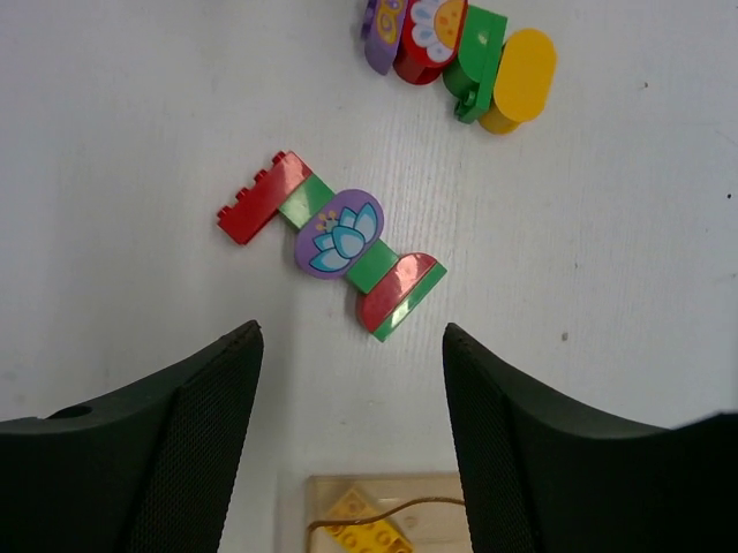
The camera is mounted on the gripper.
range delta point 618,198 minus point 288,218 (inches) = 2.8
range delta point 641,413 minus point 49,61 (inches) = 3.3
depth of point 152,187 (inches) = 11.5
